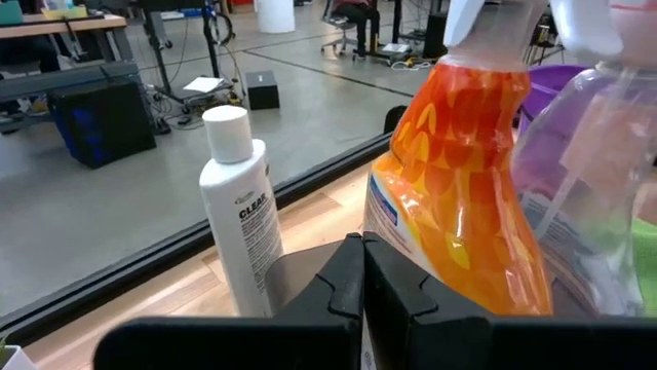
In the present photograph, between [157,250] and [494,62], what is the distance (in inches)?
13.18

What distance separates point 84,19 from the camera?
2.141 meters

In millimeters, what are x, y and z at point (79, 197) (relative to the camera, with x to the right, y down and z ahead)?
(-1491, 56, 1948)

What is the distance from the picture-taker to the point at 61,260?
1.527 meters

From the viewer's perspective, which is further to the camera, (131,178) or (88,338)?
(131,178)

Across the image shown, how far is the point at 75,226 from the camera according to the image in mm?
1733

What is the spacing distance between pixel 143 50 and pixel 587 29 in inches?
165.15

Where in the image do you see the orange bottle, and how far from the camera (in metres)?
(451, 195), 0.155 metres

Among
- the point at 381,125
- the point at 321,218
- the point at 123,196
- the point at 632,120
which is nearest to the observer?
the point at 632,120

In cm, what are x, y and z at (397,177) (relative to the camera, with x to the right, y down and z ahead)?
(3.5, -0.6, 17.8)

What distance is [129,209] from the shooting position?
1.851m

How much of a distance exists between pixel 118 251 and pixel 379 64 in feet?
11.676

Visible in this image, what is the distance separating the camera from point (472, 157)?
15.3 centimetres

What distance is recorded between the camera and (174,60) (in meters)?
4.102

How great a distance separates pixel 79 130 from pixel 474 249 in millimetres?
2576

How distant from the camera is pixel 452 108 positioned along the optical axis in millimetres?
153

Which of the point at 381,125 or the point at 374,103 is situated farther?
the point at 374,103

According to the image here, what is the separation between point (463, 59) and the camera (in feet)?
0.502
